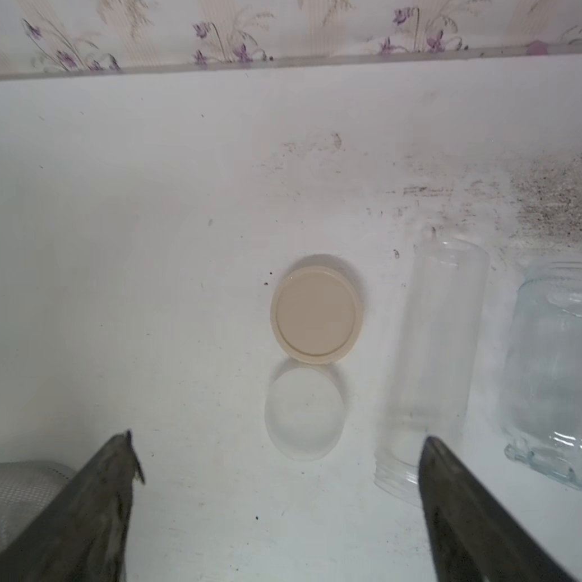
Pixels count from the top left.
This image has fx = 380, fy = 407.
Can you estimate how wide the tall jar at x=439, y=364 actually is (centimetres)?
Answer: 6.2 centimetres
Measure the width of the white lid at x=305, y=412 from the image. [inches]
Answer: 2.7 inches
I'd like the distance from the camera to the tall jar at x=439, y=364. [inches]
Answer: 12.5 inches
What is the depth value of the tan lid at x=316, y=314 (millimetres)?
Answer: 337 millimetres
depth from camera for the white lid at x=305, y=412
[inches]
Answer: 12.3 inches
